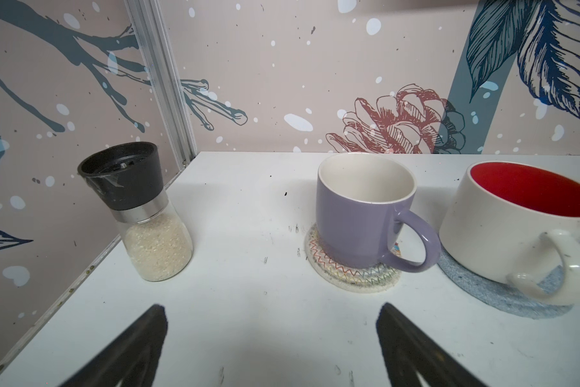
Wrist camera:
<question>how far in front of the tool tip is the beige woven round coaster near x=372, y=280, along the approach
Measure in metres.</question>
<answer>about 0.093m</answer>
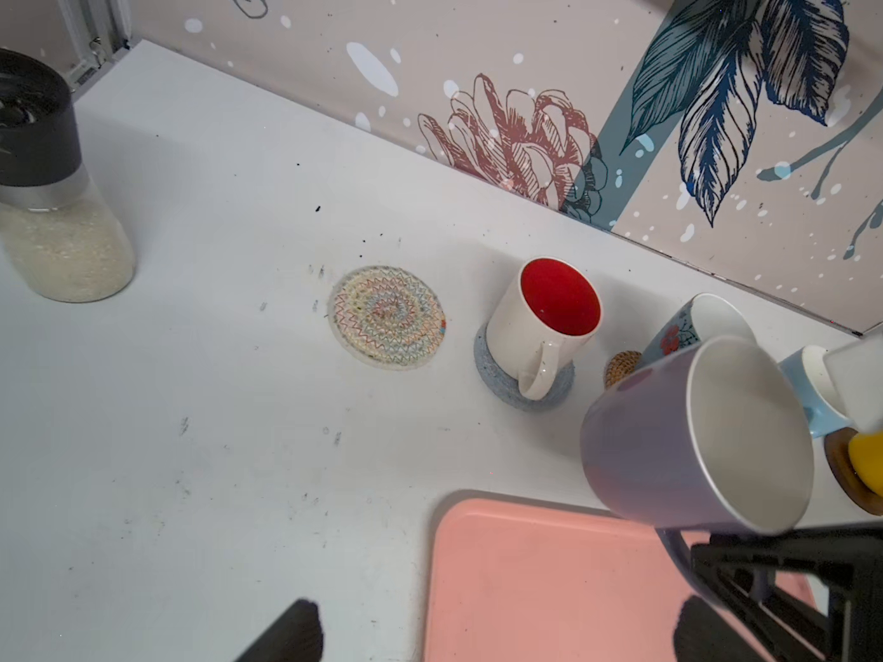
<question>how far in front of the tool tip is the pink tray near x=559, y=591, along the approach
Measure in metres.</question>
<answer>about 0.163m</answer>
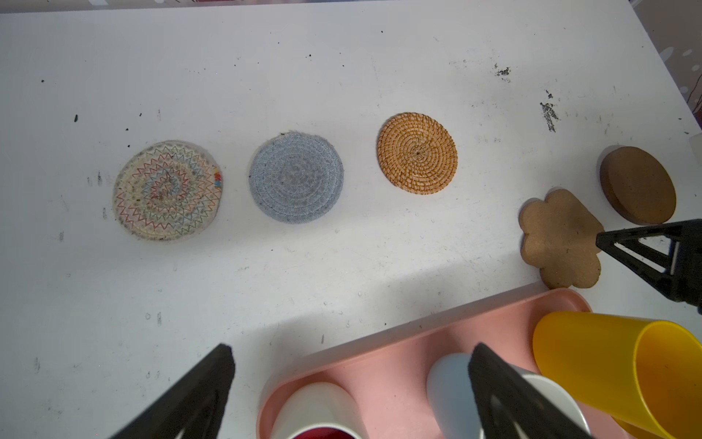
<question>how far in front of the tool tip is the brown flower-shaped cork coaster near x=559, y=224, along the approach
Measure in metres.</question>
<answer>about 0.218m</answer>
